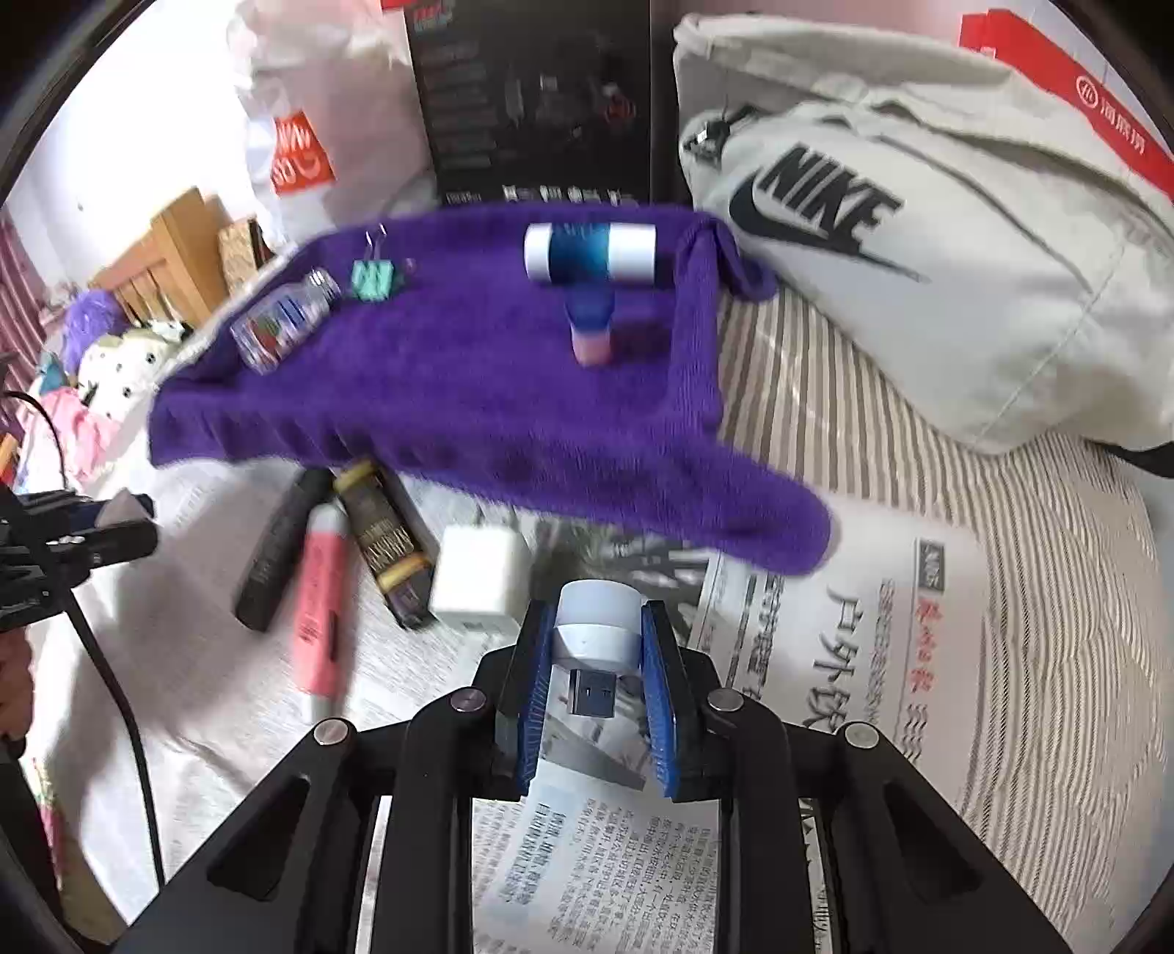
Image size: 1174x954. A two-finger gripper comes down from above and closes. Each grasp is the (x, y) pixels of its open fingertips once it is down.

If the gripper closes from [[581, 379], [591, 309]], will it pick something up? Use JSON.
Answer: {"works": true}

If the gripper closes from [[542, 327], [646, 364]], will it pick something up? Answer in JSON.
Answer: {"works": true}

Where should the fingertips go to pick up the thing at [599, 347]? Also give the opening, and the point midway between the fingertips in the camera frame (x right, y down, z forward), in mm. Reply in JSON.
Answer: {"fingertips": [[547, 346], [639, 336]], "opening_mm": 43, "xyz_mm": [-1, -74, 201]}

